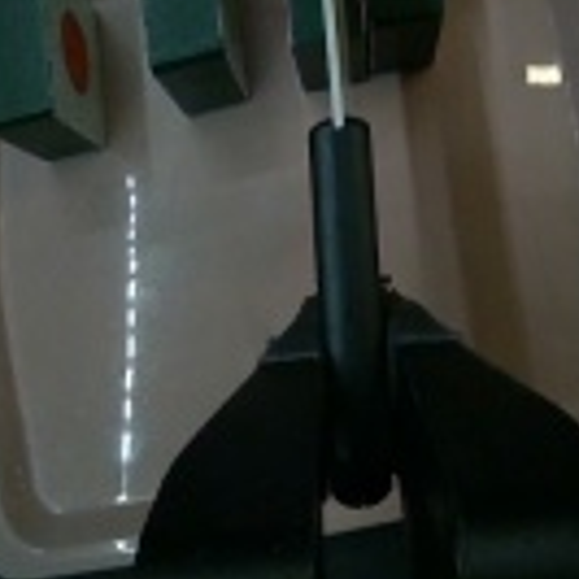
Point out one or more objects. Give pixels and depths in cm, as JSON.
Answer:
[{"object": "dark green sushi roll", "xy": [206, 6], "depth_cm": 18.5}, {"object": "pink plastic tray", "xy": [520, 333], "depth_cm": 20.4}]

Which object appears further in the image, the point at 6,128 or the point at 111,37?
the point at 111,37

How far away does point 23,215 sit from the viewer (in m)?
0.226

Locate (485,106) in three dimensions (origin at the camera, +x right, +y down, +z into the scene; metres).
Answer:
(0.060, -0.042, 0.205)

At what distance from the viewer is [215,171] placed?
217 mm

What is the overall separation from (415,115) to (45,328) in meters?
0.128

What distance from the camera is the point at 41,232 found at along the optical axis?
0.225m

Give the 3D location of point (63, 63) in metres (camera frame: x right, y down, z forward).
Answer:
(-0.065, -0.049, 0.199)

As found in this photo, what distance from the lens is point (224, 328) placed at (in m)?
0.217

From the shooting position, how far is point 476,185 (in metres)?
0.206

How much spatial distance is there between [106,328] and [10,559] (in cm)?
5.8

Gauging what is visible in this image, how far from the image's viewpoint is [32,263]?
225 mm

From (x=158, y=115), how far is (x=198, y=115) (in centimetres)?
1.3

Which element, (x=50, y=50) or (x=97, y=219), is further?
(x=97, y=219)

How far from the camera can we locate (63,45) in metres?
0.200

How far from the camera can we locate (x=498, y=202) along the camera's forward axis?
20.5cm

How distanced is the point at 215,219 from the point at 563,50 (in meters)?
0.115
